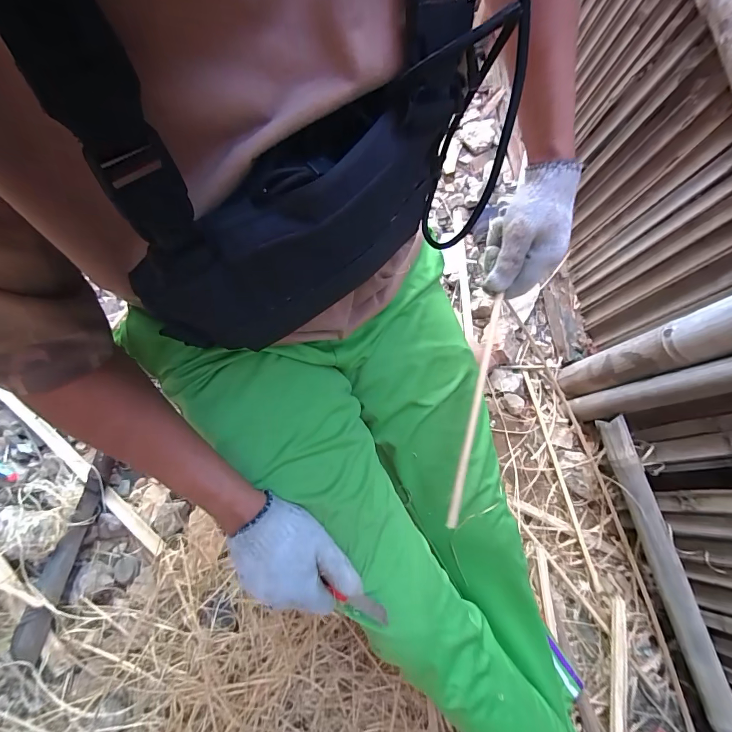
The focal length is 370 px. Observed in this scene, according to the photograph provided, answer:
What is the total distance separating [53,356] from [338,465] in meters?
0.285

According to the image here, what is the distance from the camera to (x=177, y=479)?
0.331 meters

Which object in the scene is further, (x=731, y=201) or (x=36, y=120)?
(x=731, y=201)

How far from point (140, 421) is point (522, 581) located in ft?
1.723

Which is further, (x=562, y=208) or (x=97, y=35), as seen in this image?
(x=562, y=208)

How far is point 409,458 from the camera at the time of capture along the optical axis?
510 mm

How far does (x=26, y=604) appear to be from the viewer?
21.33 inches

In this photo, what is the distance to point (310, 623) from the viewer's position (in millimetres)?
576

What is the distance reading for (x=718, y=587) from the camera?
2.100 ft

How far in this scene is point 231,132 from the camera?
0.201m

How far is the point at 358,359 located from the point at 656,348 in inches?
20.13

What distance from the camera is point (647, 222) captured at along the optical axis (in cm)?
73.2

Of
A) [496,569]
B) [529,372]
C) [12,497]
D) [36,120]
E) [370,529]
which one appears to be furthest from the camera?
[529,372]

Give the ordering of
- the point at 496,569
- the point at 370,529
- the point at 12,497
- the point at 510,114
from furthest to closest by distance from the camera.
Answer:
the point at 12,497
the point at 496,569
the point at 370,529
the point at 510,114

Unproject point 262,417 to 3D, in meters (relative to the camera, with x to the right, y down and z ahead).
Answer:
(-0.114, 0.057, 0.396)

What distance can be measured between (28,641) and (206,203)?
2.497ft

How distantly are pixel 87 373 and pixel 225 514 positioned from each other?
6.97 inches

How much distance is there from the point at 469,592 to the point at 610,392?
17.91 inches

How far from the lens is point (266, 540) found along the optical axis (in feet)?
1.181

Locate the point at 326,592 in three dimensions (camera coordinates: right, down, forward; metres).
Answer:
(-0.043, 0.235, 0.375)

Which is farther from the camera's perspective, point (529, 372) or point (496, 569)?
point (529, 372)

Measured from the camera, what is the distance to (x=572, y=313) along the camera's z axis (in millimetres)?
872

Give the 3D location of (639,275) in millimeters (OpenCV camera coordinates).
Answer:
(508, -166, 755)
